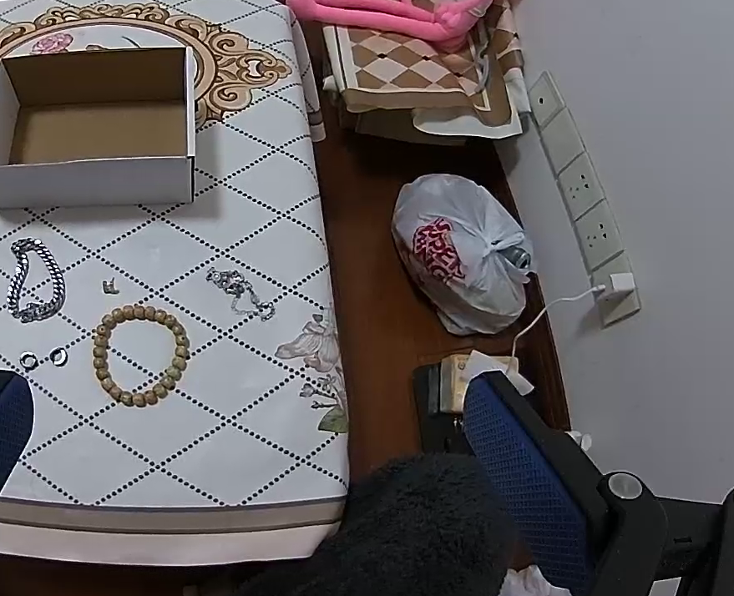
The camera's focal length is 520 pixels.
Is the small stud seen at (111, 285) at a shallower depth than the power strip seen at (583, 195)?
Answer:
Yep
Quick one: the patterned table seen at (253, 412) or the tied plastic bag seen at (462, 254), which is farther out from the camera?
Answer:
The tied plastic bag
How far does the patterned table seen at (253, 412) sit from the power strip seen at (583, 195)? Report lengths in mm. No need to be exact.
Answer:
664 mm
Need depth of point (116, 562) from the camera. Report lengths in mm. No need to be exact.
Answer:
306 mm
